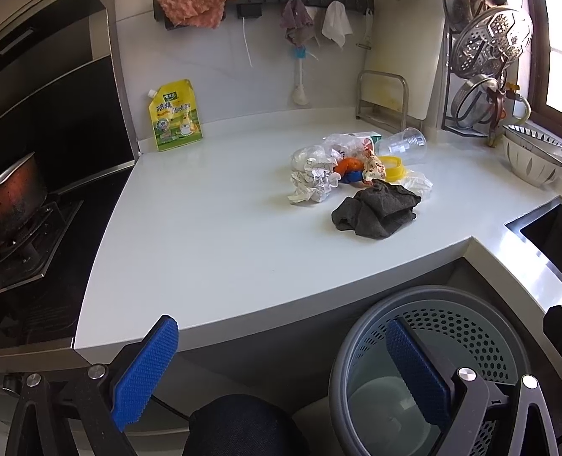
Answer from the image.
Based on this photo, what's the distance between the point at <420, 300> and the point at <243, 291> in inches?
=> 9.2 in
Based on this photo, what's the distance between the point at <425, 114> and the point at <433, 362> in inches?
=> 24.3 in
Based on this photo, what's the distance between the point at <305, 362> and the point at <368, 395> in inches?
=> 6.6 in
